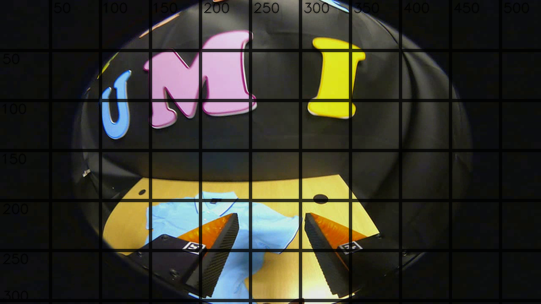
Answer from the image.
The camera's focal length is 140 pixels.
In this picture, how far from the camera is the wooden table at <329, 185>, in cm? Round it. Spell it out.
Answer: Forty-seven centimetres
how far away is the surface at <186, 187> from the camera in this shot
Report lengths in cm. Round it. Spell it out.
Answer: Forty-eight centimetres
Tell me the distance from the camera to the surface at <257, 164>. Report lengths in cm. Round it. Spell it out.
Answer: Forty-seven centimetres
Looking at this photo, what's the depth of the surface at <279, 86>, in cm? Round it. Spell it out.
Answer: Thirty-two centimetres
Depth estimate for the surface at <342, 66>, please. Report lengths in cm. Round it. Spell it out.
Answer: Twenty-eight centimetres
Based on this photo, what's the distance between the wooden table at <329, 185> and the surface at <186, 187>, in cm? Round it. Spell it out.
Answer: Fifty-nine centimetres
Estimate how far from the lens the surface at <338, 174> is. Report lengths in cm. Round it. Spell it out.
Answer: Fifty-four centimetres
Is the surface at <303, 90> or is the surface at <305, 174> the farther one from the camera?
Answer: The surface at <305, 174>
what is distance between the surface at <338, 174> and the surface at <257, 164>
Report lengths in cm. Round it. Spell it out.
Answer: Thirty-six centimetres
